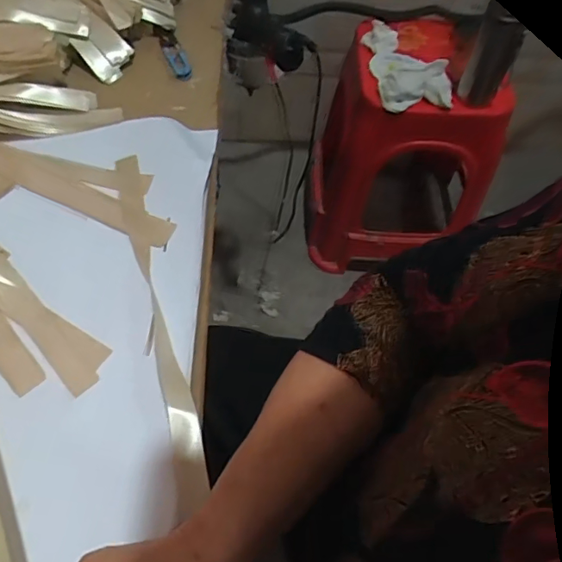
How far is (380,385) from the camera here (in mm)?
356

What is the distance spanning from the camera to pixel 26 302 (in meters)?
0.47

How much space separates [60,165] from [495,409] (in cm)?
50.6

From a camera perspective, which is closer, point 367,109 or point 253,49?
point 253,49

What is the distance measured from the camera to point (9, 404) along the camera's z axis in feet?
1.37

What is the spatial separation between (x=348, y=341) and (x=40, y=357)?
266 mm

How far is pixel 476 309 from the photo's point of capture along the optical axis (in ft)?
1.03

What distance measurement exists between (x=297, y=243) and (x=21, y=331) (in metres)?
0.96

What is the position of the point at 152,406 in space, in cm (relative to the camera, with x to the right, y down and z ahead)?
(-10.3, 10.1, 41.6)

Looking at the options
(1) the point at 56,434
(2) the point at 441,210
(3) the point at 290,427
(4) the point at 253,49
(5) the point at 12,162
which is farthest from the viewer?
(2) the point at 441,210

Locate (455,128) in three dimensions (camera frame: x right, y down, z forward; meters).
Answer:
(0.349, -0.304, 1.030)

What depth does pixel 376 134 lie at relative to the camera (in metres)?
1.00

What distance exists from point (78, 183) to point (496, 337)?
1.483 ft

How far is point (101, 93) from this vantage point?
0.65 meters

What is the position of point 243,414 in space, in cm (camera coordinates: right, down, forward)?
(-4.2, 14.8, 57.1)

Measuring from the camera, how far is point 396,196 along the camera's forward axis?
144.9 cm

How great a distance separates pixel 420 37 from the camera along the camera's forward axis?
1.15m

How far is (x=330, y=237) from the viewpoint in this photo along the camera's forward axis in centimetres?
137.4

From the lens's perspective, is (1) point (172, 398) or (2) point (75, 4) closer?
(1) point (172, 398)

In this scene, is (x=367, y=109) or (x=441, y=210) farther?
(x=441, y=210)

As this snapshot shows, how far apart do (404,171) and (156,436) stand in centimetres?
114.9

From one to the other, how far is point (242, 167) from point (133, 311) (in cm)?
122.5

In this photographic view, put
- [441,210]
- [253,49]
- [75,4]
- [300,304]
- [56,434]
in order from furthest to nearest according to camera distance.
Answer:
1. [441,210]
2. [300,304]
3. [253,49]
4. [75,4]
5. [56,434]
